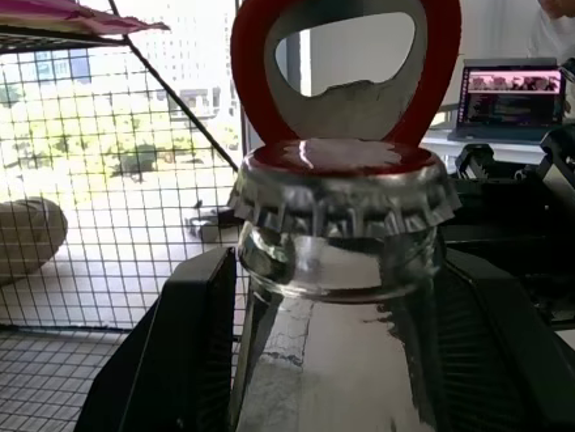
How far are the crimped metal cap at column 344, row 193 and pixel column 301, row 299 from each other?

0.6 inches

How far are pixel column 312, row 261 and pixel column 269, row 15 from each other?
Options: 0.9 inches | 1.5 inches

1.5 inches

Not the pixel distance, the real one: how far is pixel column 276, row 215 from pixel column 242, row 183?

0.3 inches

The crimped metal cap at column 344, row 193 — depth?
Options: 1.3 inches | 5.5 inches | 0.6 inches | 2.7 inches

2.7 inches

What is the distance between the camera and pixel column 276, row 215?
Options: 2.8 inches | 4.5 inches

2.8 inches

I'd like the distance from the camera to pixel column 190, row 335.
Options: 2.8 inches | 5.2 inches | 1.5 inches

2.8 inches

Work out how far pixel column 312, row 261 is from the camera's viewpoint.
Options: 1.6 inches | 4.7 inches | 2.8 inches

2.8 inches

